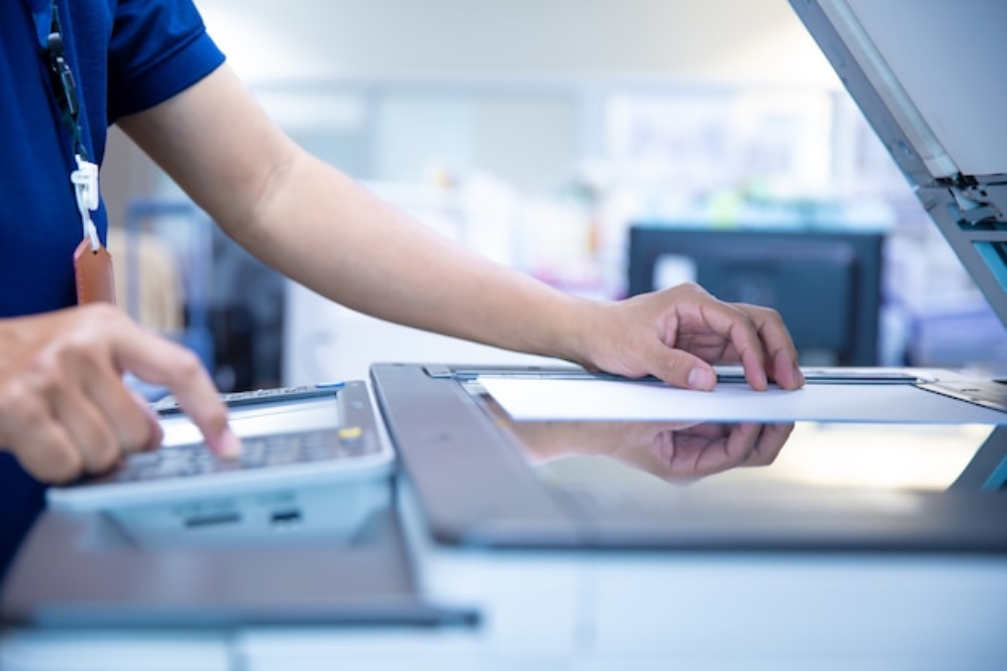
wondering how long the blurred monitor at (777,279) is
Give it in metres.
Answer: 0.47 metres
